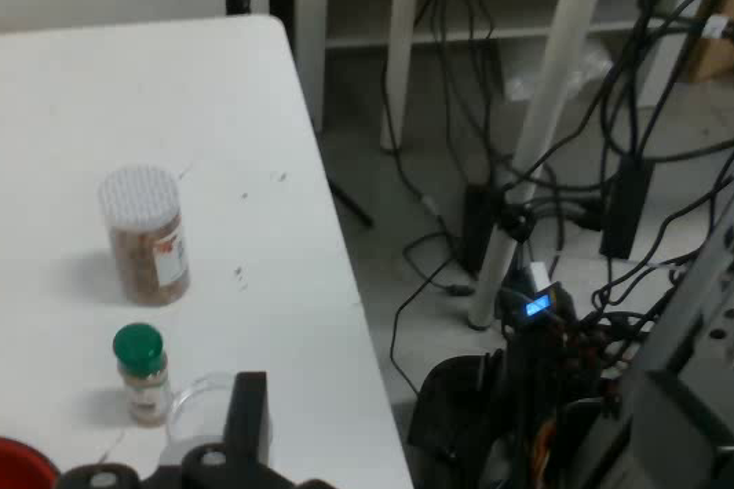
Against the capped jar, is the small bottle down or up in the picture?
down
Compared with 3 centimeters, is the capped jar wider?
yes
